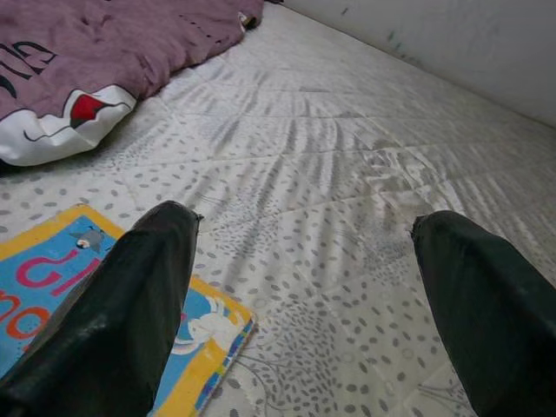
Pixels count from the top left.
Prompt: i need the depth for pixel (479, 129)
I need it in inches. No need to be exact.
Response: 36 in

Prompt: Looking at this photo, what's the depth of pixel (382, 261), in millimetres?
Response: 352 mm

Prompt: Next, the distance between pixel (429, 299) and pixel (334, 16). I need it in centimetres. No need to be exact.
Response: 131 cm

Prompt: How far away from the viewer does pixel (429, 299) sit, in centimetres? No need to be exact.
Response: 10 cm

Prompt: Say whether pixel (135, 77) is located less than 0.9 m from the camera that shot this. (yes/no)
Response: yes

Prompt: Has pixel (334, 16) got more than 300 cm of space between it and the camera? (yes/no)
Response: no

